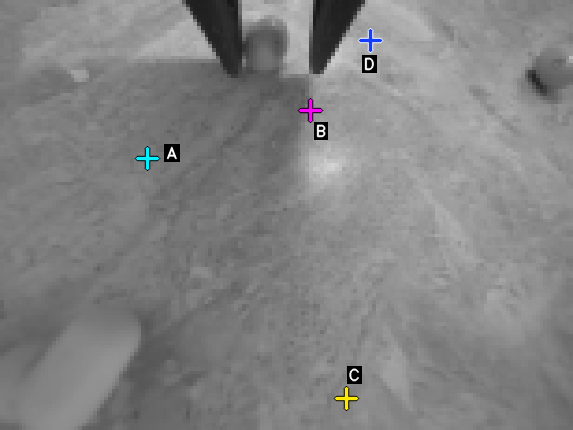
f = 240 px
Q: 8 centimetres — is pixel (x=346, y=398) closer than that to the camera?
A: Yes.
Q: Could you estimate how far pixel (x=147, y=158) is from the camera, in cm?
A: About 7.5 centimetres.
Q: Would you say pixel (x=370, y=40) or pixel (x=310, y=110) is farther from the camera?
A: Pixel (x=370, y=40).
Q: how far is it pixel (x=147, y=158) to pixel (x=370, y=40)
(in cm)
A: About 11.4 centimetres.
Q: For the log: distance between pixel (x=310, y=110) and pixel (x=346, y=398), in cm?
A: About 8.7 centimetres.
